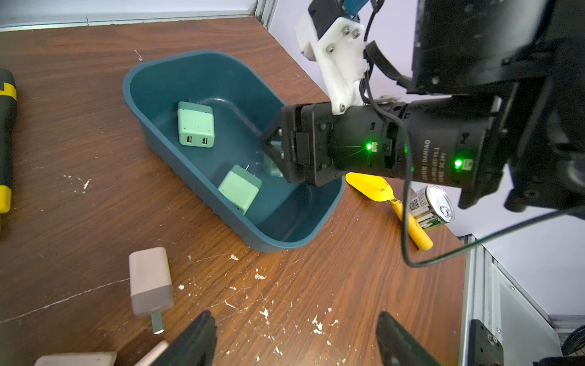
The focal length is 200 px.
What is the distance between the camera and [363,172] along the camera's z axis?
0.177m

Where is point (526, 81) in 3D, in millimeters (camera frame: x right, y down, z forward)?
(114, -54, 100)

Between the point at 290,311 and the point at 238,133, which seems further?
the point at 238,133

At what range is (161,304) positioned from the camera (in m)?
0.159

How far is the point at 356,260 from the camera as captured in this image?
1.047 feet

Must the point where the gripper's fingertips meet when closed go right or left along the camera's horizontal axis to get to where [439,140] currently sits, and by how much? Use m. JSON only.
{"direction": "right", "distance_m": 0.090}

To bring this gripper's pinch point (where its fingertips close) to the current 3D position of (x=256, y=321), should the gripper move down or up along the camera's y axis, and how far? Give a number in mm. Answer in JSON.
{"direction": "down", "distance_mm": 72}

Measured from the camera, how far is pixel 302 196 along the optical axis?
0.314 meters

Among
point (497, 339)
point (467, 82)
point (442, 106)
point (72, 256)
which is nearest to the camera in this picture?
point (467, 82)

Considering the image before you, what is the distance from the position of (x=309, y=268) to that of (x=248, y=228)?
0.383 feet

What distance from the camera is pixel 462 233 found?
52.9 centimetres

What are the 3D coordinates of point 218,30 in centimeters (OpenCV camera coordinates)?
(-14.8, -31.3, 40.8)

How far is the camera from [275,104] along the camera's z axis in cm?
29.0

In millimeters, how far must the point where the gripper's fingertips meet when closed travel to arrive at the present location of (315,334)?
180

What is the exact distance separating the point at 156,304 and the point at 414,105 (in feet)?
0.767

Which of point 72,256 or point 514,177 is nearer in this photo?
point 514,177

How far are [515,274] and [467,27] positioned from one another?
0.679 meters

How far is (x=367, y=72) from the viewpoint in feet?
0.587

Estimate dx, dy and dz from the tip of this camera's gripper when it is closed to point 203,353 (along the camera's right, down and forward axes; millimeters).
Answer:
(-35, 5, -16)

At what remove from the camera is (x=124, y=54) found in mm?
286

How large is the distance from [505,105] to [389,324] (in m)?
0.121

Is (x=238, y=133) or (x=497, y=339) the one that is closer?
(x=238, y=133)

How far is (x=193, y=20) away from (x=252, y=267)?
43.9cm

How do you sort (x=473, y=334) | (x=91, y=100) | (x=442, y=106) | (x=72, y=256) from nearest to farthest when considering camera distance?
(x=442, y=106)
(x=72, y=256)
(x=91, y=100)
(x=473, y=334)

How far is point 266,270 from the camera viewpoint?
0.812ft

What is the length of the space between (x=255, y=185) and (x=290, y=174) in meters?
0.064

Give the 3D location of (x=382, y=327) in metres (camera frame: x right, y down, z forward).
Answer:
(0.037, 0.049, 0.084)
